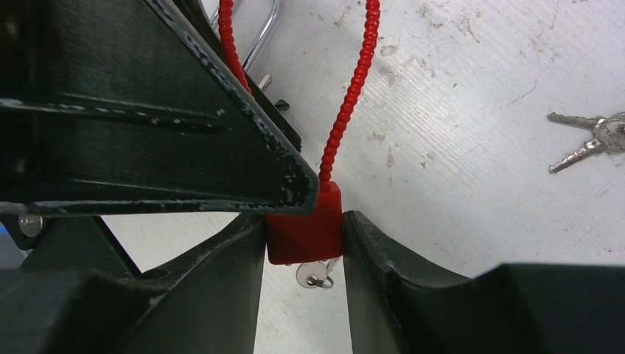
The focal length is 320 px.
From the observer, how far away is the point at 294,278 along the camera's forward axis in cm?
22.8

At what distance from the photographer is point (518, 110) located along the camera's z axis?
184mm

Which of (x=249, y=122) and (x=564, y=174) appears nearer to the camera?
(x=249, y=122)

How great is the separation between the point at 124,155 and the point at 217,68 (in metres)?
0.03

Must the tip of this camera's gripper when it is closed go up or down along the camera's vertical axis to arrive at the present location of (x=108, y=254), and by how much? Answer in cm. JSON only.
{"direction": "down", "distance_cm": 5.0}

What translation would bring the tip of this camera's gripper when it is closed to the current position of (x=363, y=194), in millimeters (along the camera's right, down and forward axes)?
(38, -6, 63)

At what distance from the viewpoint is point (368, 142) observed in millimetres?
210

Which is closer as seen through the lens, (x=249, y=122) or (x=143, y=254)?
(x=249, y=122)

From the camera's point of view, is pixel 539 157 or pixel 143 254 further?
pixel 143 254

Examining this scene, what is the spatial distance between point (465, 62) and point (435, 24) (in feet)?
0.10

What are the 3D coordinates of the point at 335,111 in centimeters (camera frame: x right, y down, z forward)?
(1.7, -4.3, 21.5)

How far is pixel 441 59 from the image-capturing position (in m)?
0.20

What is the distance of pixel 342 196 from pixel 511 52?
13.2cm

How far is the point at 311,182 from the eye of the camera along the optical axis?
0.306ft

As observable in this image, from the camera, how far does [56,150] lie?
0.08 meters

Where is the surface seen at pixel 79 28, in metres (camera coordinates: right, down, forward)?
(-0.052, -0.034, 0.072)

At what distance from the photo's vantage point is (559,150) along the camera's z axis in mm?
179

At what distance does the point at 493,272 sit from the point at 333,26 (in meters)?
0.21

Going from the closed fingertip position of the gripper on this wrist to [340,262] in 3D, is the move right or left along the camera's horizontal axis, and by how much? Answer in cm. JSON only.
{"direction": "right", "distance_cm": 2.3}

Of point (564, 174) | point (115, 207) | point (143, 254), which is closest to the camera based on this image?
point (115, 207)

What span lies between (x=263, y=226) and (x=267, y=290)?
12.6 cm

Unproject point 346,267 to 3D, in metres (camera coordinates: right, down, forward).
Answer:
(0.014, 0.034, 0.120)

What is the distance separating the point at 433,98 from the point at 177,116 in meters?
0.16

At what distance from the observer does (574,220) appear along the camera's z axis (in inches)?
7.00

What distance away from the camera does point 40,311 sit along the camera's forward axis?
0.102 ft

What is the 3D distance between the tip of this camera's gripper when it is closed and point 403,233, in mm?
86

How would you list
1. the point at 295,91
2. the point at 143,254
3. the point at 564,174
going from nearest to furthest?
the point at 564,174 → the point at 295,91 → the point at 143,254
